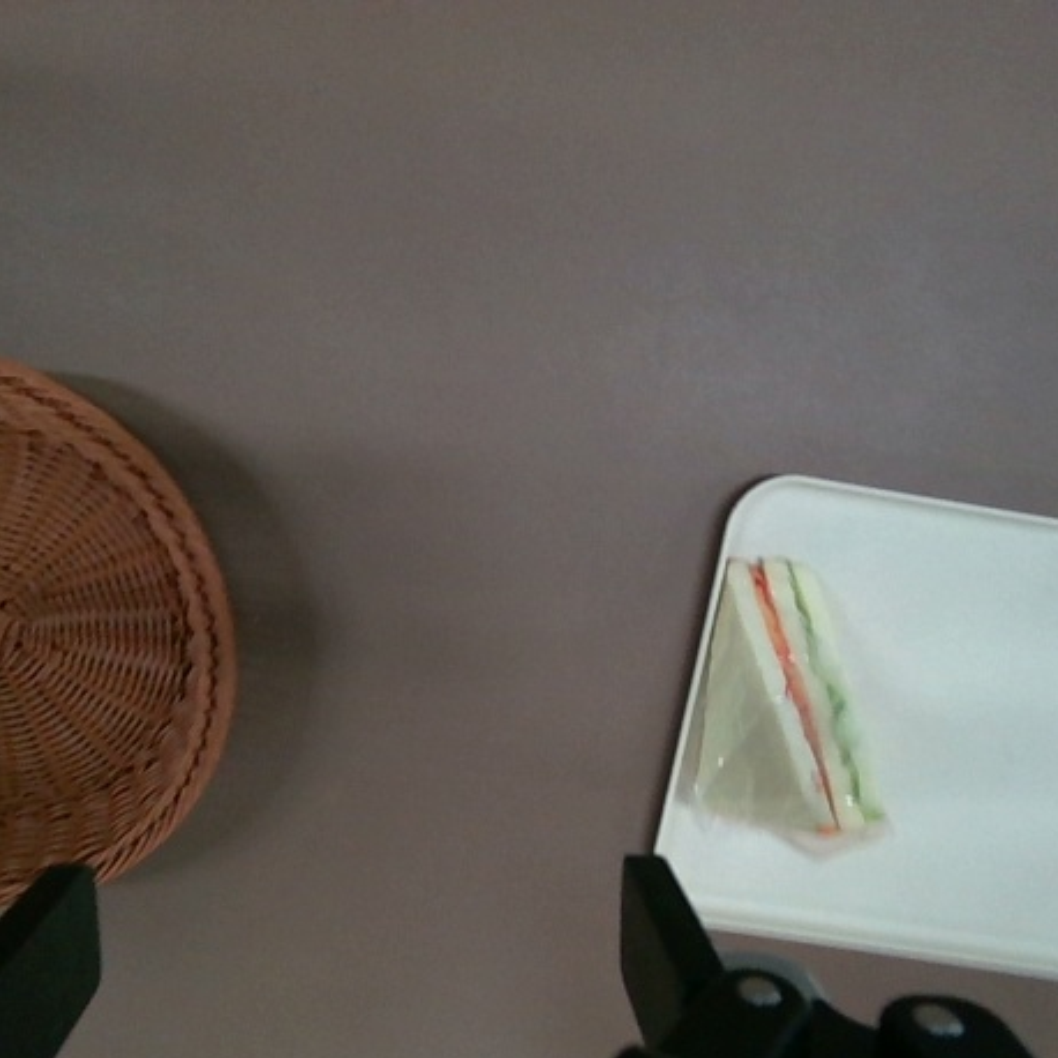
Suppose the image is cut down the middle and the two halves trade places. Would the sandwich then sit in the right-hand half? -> no
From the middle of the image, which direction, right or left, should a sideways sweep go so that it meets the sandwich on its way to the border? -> right
